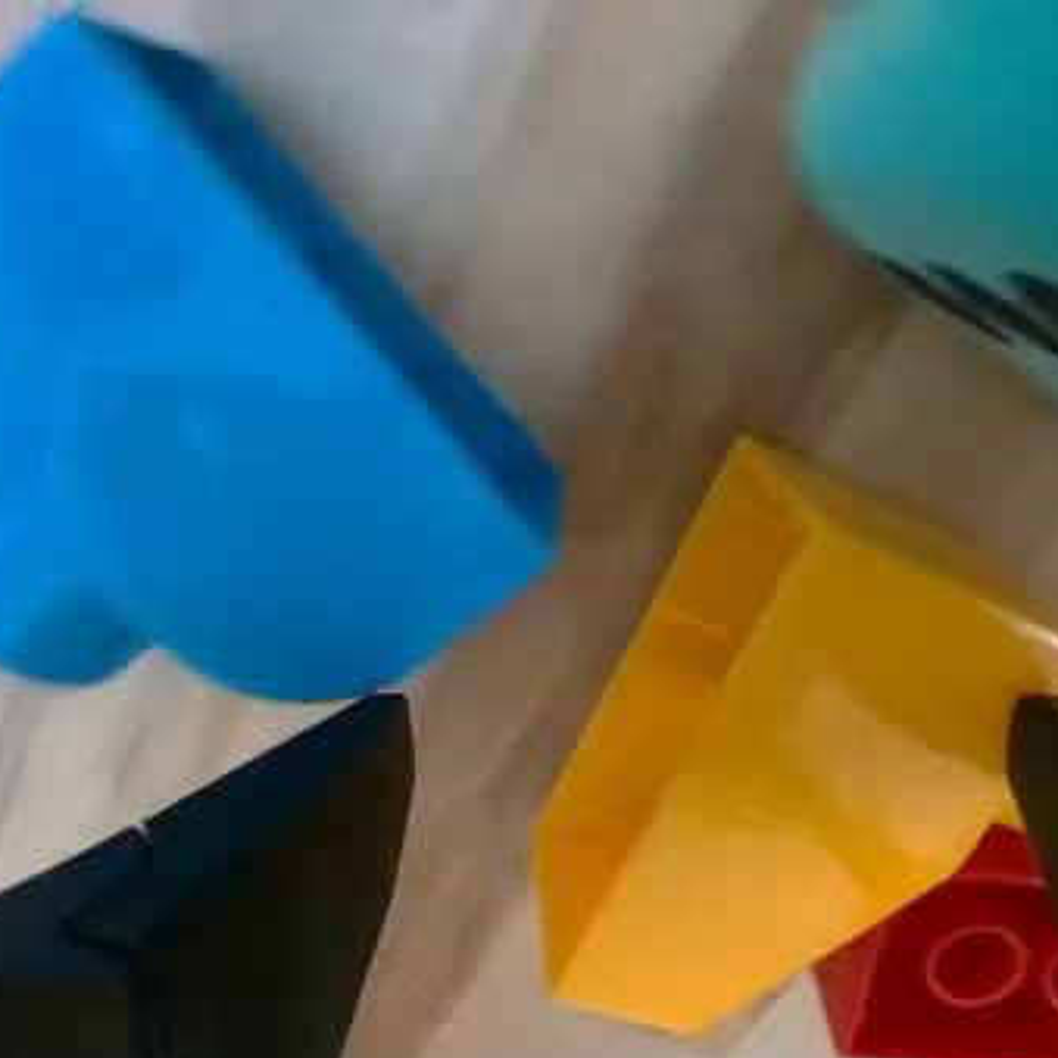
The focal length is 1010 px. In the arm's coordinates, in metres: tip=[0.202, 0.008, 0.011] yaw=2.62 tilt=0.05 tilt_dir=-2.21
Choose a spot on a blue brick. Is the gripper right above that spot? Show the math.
Blue brick: at (191, 422)
Going straight down, the gripper lands at: (726, 748)
Offset right in the picture ≈ -0.052 m
Offset up in the picture ≈ 0.036 m
Picture right, in the arm's axes = (cos(yaw), sin(yaw)) = (cos(2.62), sin(2.62)) = (-0.867, 0.498)
Picture up, in the arm's axes = (-sin(yaw), cos(yaw)) = (-0.498, -0.867)
Move = offset right × picture right + offset up × picture up = -0.052 × (-0.867, 0.498) + 0.036 × (-0.498, -0.867) = (0.027, -0.057) m
Goal = tip + move = (0.202, 0.008) + (0.027, -0.057) = (0.229, -0.049) m
Distance to move = √(0.027² + (-0.057)²) = 0.063 m
Lined up (within 0.02 m)? 0.063 ≥ 0.02, so no
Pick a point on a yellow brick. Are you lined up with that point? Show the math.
Yellow brick: at (800, 734)
Going straight down, the gripper lands at: (726, 748)
Offset right in the picture ≈ 0.006 m
Offset up in the picture ≈ 0.005 m
Picture right, in the arm's axes = (cos(yaw), sin(yaw)) = (cos(2.62), sin(2.62)) = (-0.867, 0.498)
Picture up, in the arm's axes = (-sin(yaw), cos(yaw)) = (-0.498, -0.867)
Move = offset right × picture right + offset up × picture up = 0.006 × (-0.867, 0.498) + 0.005 × (-0.498, -0.867) = (-0.008, -0.001) m
Goal = tip + move = (0.202, 0.008) + (-0.008, -0.001) = (0.194, 0.007) m
Distance to move = √((-0.008)² + (-0.001)²) = 0.008 m
Lined up (within 0.02 m)? 0.008 < 0.02, so yes
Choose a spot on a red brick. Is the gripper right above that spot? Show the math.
Red brick: at (984, 975)
Going straight down, the gripper lands at: (726, 748)
Offset right in the picture ≈ 0.036 m
Offset up in the picture ≈ -0.038 m
Picture right, in the arm's axes = (cos(yaw), sin(yaw)) = (cos(2.62), sin(2.62)) = (-0.867, 0.498)
Picture up, in the arm's axes = (-sin(yaw), cos(yaw)) = (-0.498, -0.867)
Move = offset right × picture right + offset up × picture up = 0.036 × (-0.867, 0.498) + (-0.038) × (-0.498, -0.867) = (-0.012, 0.051) m
Goal = tip + move = (0.202, 0.008) + (-0.012, 0.051) = (0.190, 0.059) m
Distance to move = √((-0.012)² + 0.051²) = 0.052 m
Lined up (within 0.02 m)? 0.052 ≥ 0.02, so no
